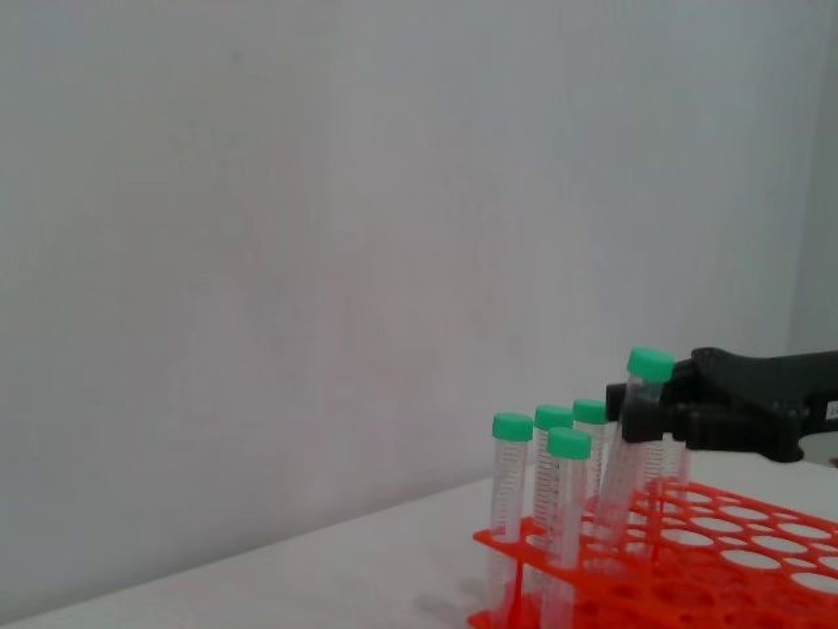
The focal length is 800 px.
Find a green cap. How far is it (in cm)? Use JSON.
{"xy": [566, 442], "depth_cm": 38.0}
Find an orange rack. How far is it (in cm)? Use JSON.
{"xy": [720, 557], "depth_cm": 45.1}
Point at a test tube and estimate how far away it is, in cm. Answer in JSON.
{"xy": [511, 426], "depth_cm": 40.4}
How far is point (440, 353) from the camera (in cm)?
64.7
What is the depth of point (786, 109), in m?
1.083
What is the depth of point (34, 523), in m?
0.431
